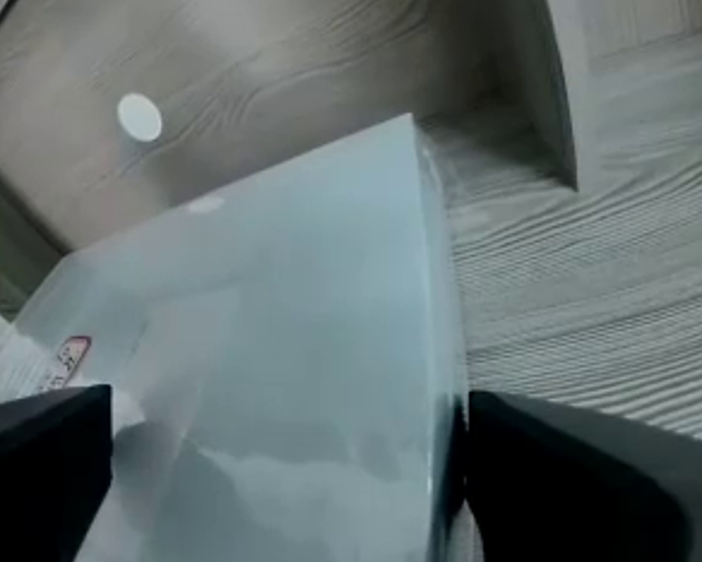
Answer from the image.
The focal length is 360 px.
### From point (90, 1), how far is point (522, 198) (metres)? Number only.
0.343

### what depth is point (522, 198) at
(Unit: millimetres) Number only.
172

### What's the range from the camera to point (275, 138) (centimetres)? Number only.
28.8

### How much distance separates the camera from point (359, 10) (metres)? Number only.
0.208

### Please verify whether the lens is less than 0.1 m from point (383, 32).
no

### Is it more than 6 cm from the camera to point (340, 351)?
yes

